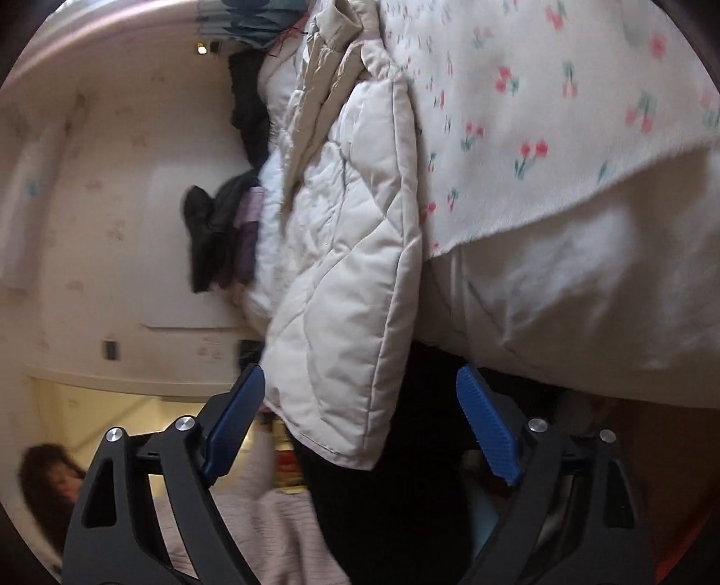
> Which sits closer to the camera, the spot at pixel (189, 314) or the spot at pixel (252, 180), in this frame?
the spot at pixel (252, 180)
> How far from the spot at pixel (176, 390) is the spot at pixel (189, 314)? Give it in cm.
approximately 37.0cm
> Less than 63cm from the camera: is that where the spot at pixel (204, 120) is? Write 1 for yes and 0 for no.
0
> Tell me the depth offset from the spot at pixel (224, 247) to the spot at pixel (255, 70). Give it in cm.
approximately 11.7cm
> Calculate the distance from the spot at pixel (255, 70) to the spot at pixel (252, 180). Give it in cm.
approximately 66.6cm
